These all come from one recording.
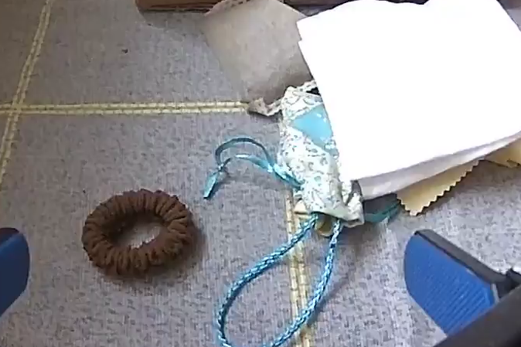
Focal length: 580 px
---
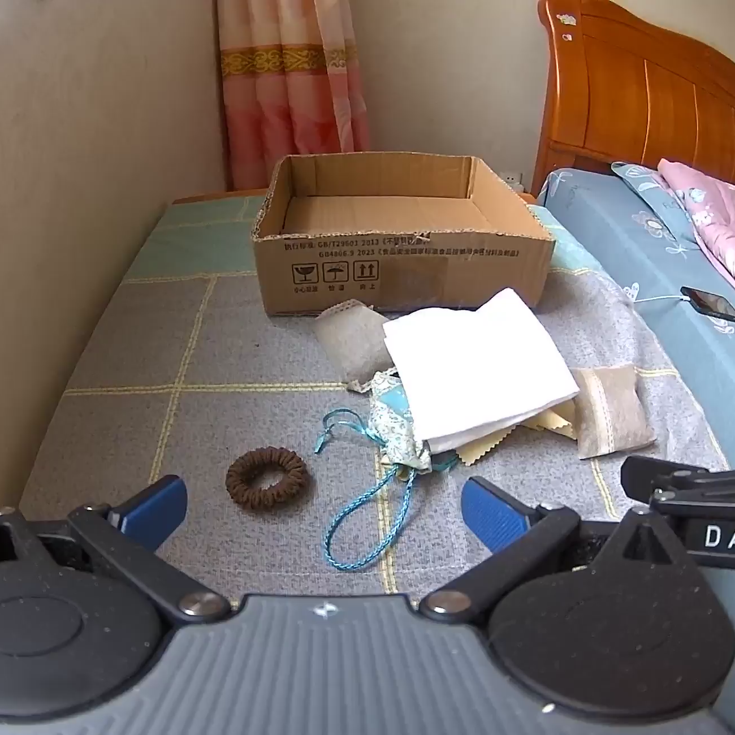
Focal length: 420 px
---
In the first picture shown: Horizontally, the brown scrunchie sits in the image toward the left.
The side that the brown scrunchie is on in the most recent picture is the left.
